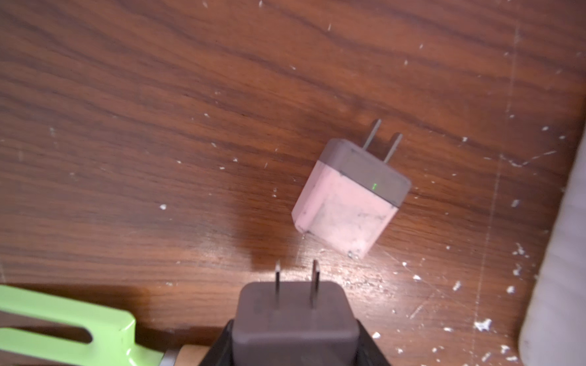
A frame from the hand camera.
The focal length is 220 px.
<question>Work out how far the wooden table at (144, 85) is from pixel (522, 263). In centimetres, please.</question>
<answer>Estimated: 25.3 cm.</answer>
<question>the depth at pixel (384, 248)? In centimetres, please.</question>
<answer>Its depth is about 13.8 cm.</answer>
<question>Tell me the distance from the camera to the wooden table at (144, 85). In centimetres, please.</question>
<answer>The wooden table at (144, 85) sits about 10.5 cm away.</answer>
<question>From where the camera is, is pixel (63, 299) the more distant one compared to pixel (522, 263)?</question>
<answer>no</answer>
<question>distance from pixel (63, 299) to pixel (425, 142)? In centimetres, please.</question>
<answer>I'd say 21.3 cm.</answer>
<question>For the log: distance between pixel (384, 248) and pixel (491, 254)? In centimetres, please.</question>
<answer>It's about 7.8 cm.</answer>
